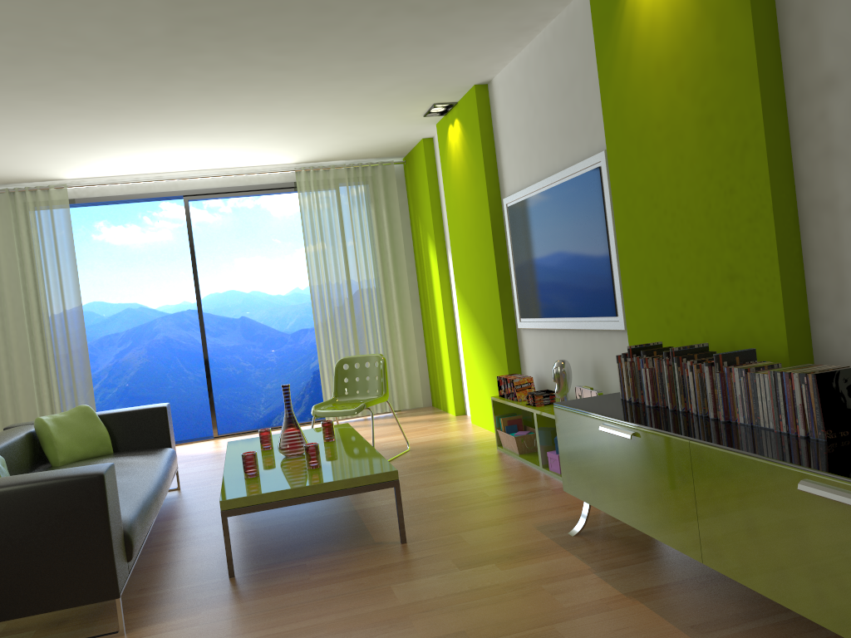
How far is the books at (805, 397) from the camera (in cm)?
222.9
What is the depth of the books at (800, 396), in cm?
226.3
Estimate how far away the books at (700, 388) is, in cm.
274.1
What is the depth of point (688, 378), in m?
2.837
